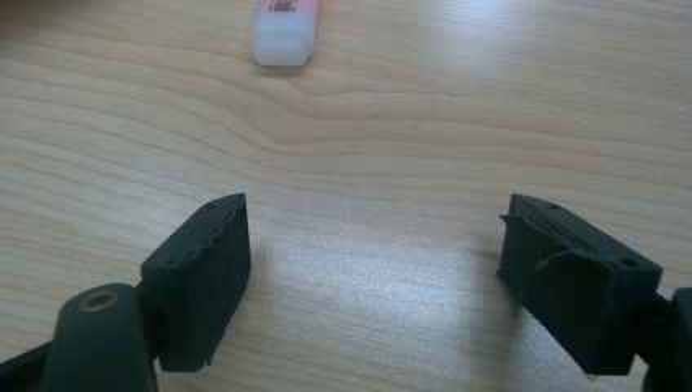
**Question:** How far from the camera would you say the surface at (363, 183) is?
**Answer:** ~11.9 centimeters

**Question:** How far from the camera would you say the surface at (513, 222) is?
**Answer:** ~8.3 centimeters

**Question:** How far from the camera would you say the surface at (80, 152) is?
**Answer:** ~12.5 centimeters

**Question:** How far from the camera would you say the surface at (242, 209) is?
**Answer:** ~8.4 centimeters

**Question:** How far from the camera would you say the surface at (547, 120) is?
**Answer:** ~13.3 centimeters

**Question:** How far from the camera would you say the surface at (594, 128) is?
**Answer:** ~13.1 centimeters

